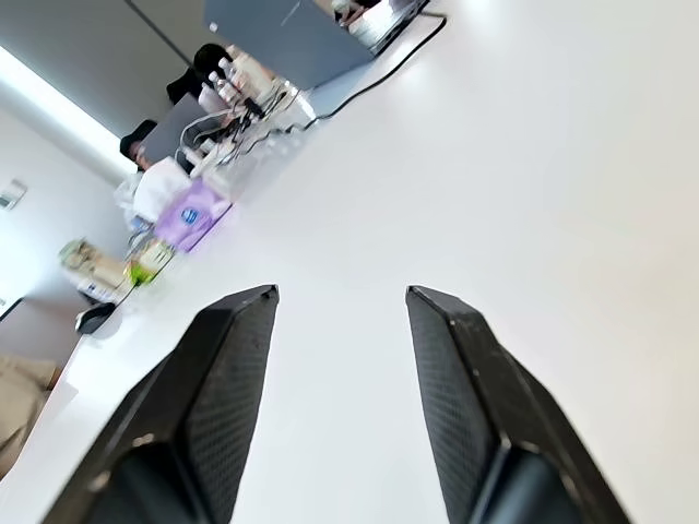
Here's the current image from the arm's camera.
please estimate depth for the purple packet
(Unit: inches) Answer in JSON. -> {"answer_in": 21.7}
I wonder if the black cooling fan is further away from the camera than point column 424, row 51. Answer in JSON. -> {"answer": null}
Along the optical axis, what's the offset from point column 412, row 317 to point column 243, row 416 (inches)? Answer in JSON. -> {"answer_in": -1.0}
